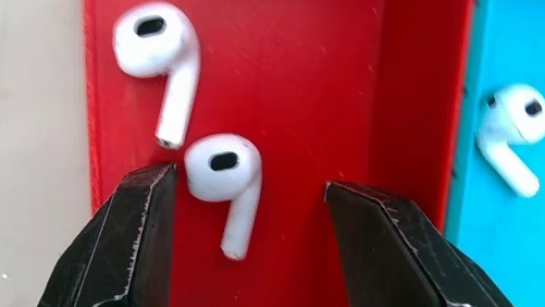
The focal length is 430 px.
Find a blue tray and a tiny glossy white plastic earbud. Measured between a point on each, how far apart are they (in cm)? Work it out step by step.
Blue tray: pixel (517, 237), depth ≈ 12.7 cm
Tiny glossy white plastic earbud: pixel (517, 114), depth ≈ 10.7 cm
Gap across the image ≈ 3.7 cm
Depth gap = 12.7 − 10.7 = 2.0 cm
Straight-line distance = √(gap across the image² + depth gap²) = √(3.7² + 2.0²) = 4.2 cm
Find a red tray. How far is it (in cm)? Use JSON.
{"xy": [329, 11], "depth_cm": 10.4}
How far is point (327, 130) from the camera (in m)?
0.109
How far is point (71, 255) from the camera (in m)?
0.066
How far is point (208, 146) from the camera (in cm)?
10.4
